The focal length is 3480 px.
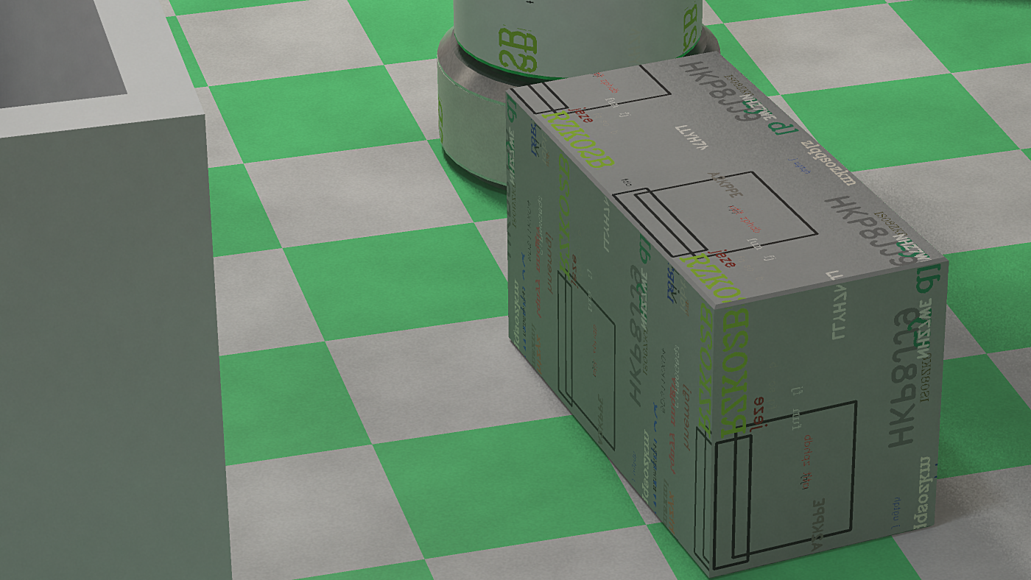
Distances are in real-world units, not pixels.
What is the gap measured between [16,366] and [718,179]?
22.8 centimetres

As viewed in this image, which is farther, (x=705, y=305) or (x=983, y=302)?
(x=983, y=302)

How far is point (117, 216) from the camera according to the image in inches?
27.21

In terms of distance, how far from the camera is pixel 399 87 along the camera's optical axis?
3.592ft

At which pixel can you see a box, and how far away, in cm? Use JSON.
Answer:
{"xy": [725, 310], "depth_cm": 81.1}

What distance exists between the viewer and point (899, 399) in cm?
84.3

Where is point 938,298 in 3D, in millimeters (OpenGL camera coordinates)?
(101, -2, -833)

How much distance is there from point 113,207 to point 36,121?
2.3cm

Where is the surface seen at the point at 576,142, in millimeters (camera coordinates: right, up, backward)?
(15, 38, -886)

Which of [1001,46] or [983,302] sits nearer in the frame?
[983,302]

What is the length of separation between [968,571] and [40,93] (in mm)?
265

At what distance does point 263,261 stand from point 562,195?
13.4 cm

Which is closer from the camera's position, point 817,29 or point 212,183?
point 212,183

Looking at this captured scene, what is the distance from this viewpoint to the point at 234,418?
0.92m

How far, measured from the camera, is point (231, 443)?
35.61 inches

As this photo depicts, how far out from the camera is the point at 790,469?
2.754 feet

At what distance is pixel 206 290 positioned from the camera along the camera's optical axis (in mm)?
704

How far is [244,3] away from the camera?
1153mm
